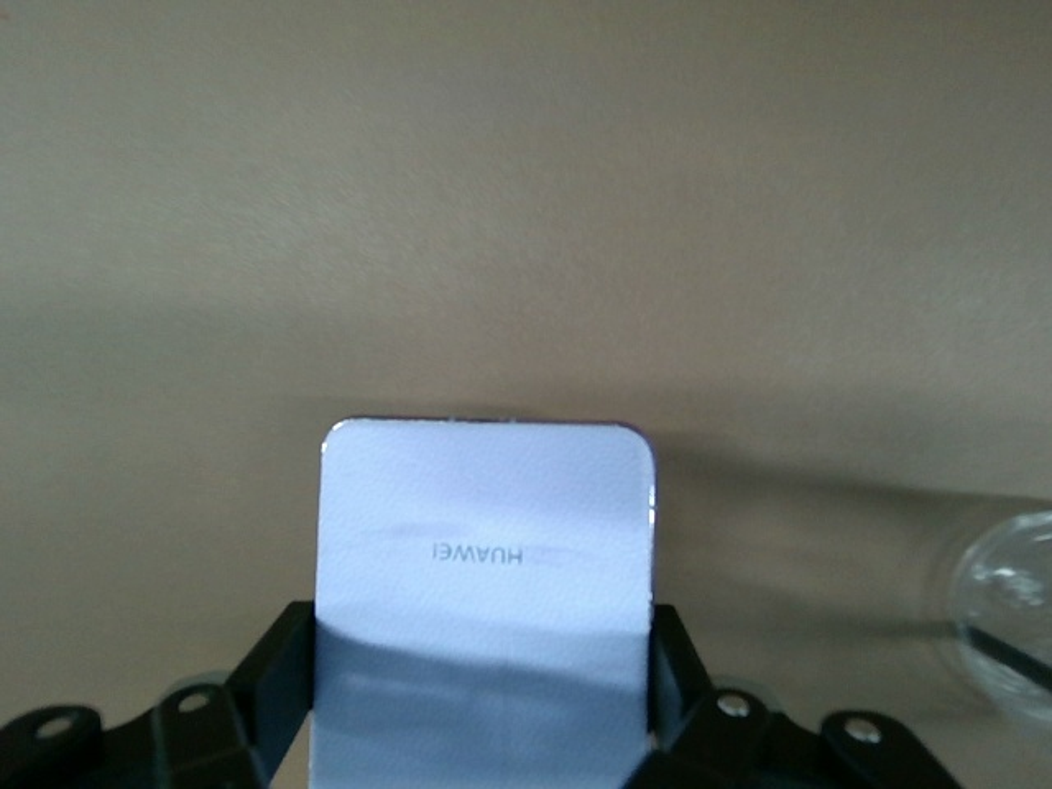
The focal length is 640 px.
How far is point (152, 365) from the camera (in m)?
0.19
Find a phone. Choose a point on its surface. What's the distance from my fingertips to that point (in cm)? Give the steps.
Where the fingertips would meet: at (488, 628), depth ~ 16.4 cm
Phone: at (484, 600), depth ~ 13.3 cm
Ahead = object depth - fingertip depth = 13.3 - 16.4 = -3.1 cm
Right of the fingertips ~ 0.1 cm
Down from the fingertips ~ -1.7 cm
Total distance = sqrt(ahead**2 + right**2 + down**2) = sqrt((-3.1)**2 + 0.1**2 + (-1.7)**2) = 3.5 cm
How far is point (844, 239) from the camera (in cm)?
17.0
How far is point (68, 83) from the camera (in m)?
0.19
